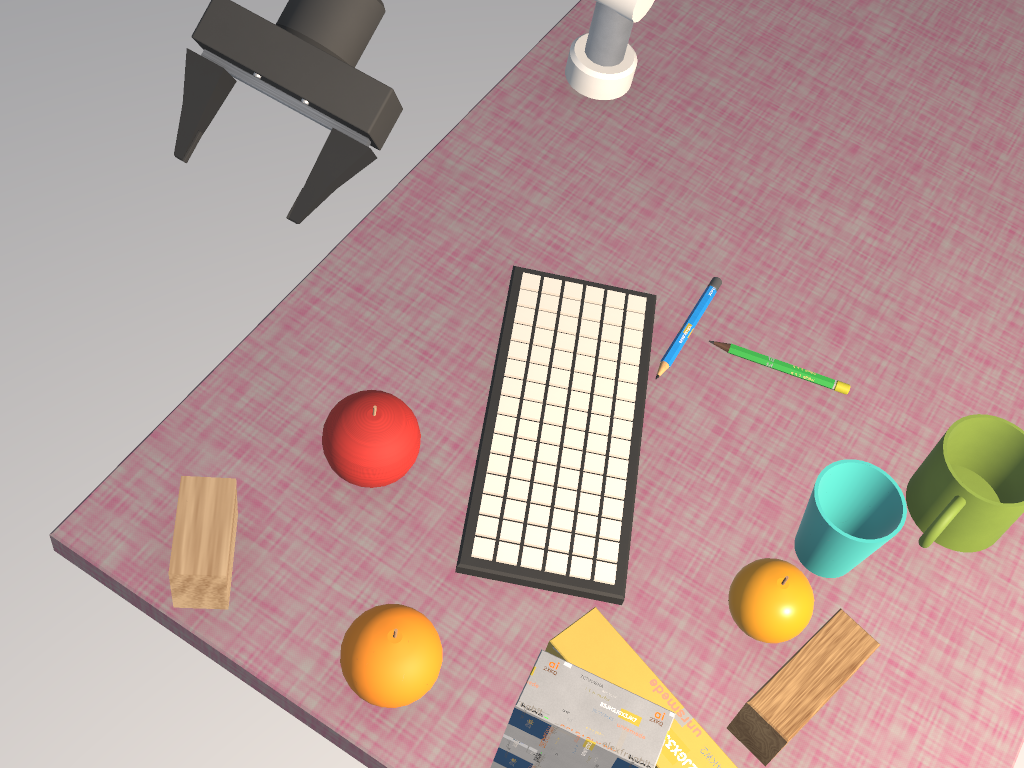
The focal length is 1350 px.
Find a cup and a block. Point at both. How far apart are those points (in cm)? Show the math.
Cup: pixel (853, 511), depth: about 107.7 cm
Block: pixel (203, 543), depth: about 95.2 cm
Gap in the image plane: about 49.0 cm
Depth gap = 107.7 - 95.2 = 12.5 cm
Straight-line distance = sqrt(gap in the image plane^2 + depth gap^2) = sqrt(49.0^2 + 12.5^2) = 50.6 cm
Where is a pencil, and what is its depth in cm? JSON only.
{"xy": [689, 325], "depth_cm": 118.7}
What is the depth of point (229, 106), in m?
2.128
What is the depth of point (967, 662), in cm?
105.0
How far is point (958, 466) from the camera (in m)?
1.149
